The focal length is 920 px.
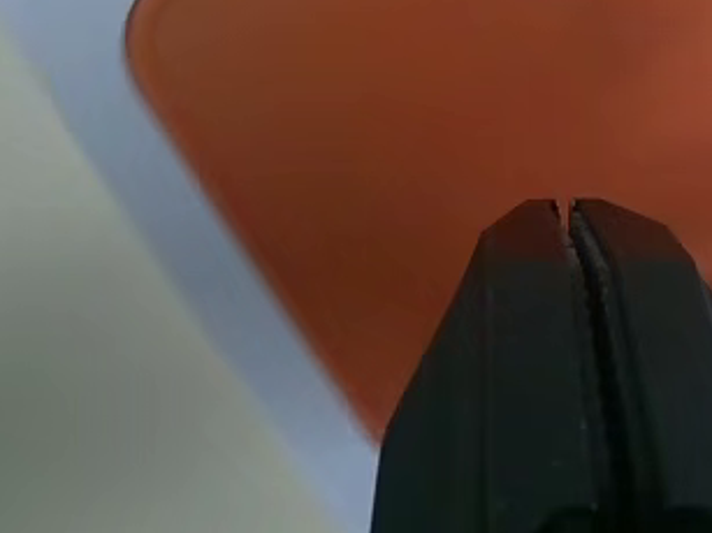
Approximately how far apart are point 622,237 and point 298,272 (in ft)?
0.117

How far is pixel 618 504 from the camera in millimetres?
62

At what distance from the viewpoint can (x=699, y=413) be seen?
2.43 inches

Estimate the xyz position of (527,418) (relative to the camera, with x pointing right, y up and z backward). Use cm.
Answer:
(1.2, -1.0, -6.3)

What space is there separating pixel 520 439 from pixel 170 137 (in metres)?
0.057

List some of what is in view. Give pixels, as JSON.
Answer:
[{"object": "lid", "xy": [613, 8]}]

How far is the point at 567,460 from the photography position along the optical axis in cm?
6.0

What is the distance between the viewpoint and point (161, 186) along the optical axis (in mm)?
104

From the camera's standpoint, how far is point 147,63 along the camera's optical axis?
0.102 m

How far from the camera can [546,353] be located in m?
0.067

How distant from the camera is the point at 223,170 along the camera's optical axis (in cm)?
10.0

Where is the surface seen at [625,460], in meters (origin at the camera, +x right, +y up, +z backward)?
(0.018, -0.013, -0.063)

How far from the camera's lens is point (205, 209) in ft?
0.342
